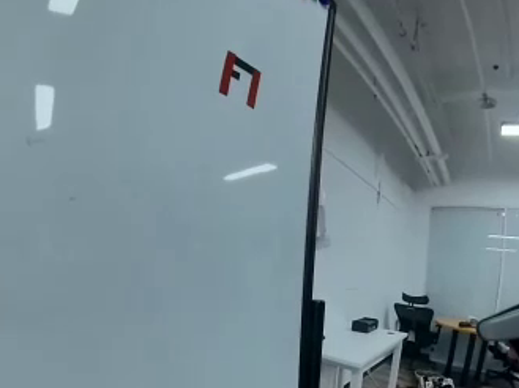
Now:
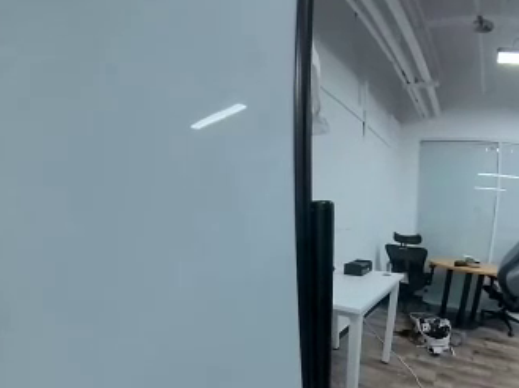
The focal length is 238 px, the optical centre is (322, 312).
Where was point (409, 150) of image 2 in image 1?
[421, 216]
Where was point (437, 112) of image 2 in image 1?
[447, 181]
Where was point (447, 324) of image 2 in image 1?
[450, 382]
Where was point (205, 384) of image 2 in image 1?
out of view
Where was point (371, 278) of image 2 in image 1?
[376, 335]
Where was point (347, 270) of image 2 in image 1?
[355, 327]
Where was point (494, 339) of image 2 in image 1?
out of view
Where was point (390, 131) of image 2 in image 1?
[403, 199]
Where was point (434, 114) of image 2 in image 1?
[445, 183]
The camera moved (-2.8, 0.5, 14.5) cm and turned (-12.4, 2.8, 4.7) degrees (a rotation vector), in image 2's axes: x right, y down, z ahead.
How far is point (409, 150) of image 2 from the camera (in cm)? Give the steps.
Match in image 1: (421, 216)
Lens distortion: too large to triangulate
Depth by eye: about 290.6 cm
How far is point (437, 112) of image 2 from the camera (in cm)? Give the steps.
Match in image 1: (447, 181)
Lens distortion: too large to triangulate
Depth by eye: about 248.9 cm
